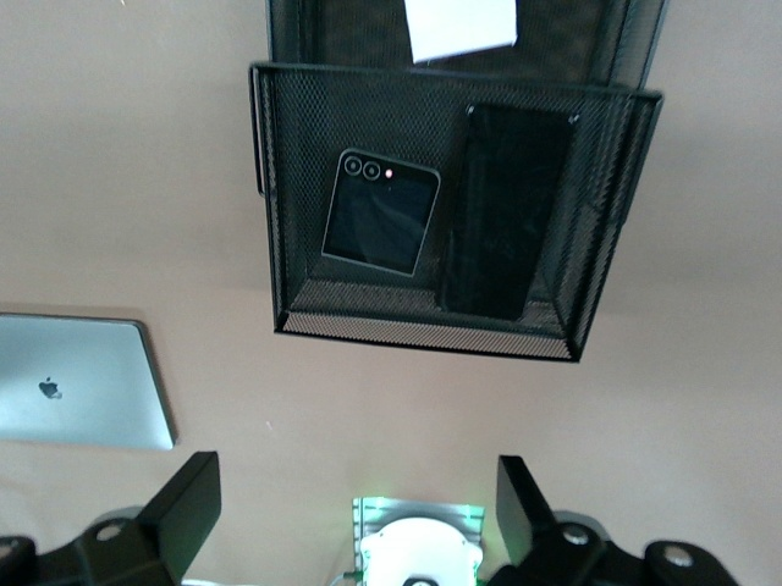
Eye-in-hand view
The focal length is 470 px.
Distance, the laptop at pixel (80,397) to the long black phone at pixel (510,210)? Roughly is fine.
64 centimeters
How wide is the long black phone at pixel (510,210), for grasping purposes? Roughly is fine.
7 centimeters
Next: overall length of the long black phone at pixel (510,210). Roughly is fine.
15 centimeters
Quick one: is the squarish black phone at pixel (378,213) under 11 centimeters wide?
yes
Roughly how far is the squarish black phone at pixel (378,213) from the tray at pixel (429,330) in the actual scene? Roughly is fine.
11 centimeters
